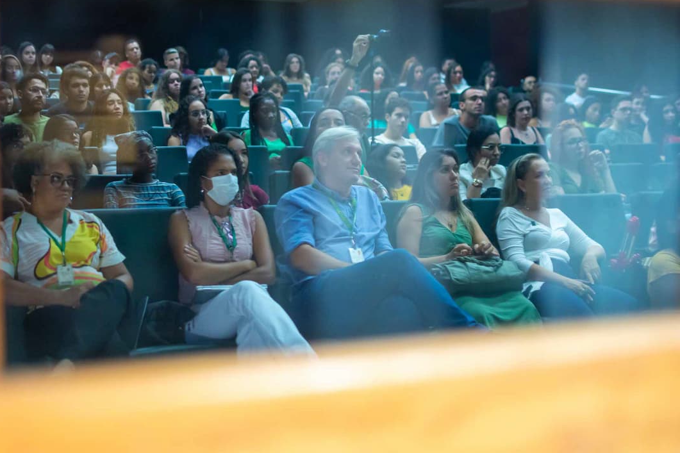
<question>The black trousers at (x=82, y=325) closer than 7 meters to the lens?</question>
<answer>Yes</answer>
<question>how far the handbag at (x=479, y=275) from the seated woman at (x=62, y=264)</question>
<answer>1.77 meters</answer>
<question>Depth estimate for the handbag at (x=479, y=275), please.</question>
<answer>4.95 meters</answer>
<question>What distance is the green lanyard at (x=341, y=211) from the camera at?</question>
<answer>4.94 meters</answer>
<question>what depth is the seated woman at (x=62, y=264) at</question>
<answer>4.39 meters</answer>
